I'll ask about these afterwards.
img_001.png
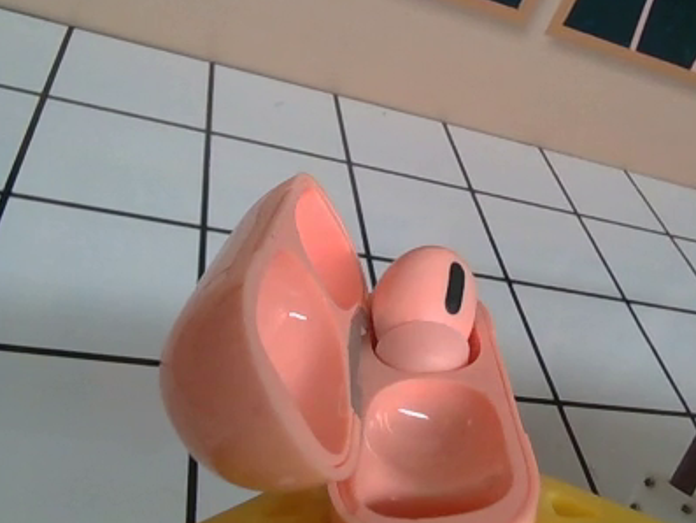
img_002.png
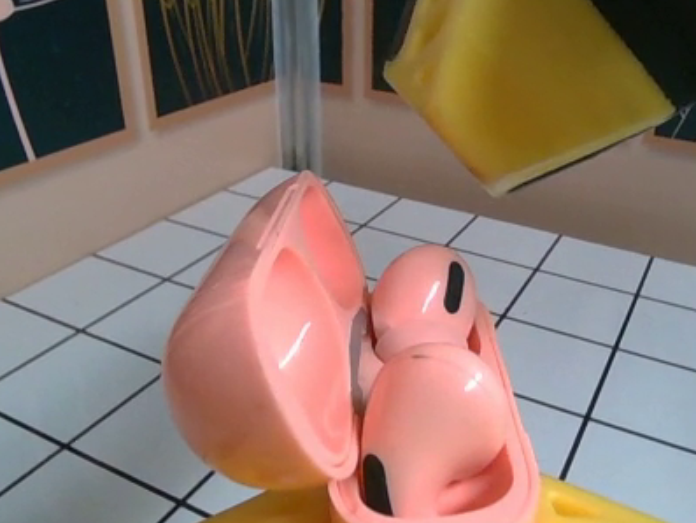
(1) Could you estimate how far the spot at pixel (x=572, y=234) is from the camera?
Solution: Depth: 81 cm.
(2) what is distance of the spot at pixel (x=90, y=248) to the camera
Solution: Roughly 71 cm from the viewpoint.
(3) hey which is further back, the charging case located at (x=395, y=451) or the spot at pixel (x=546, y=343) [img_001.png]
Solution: The spot at pixel (x=546, y=343) sits farther back.
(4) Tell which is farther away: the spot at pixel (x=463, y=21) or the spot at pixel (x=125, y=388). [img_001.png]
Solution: The spot at pixel (x=463, y=21) is farther.
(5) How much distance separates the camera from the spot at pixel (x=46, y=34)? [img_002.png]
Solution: Estimated at 62 cm.
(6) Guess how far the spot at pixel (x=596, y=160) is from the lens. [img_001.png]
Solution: Estimated at 65 cm.
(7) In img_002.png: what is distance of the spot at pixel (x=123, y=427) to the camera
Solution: The camera is 49 cm from the spot at pixel (x=123, y=427).
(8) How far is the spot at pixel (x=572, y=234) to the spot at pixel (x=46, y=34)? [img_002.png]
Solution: That's roughly 59 cm.
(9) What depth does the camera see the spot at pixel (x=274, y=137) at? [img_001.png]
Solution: Estimated at 49 cm.
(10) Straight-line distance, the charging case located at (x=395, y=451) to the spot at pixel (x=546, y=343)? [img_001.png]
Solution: I get 37 cm.
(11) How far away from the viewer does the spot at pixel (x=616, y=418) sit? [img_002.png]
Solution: That's 49 cm.
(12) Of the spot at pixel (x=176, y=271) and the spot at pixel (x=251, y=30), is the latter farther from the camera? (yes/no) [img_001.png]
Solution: yes
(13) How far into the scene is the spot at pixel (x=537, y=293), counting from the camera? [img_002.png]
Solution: The camera is 65 cm from the spot at pixel (x=537, y=293).
